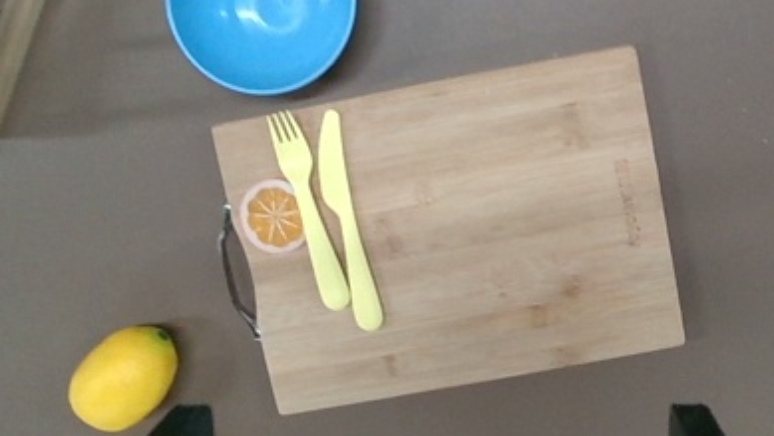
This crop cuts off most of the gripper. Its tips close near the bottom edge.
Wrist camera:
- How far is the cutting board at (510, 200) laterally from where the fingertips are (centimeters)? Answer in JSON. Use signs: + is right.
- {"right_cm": 2.4}
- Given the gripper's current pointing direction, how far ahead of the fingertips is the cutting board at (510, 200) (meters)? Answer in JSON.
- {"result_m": 0.426}
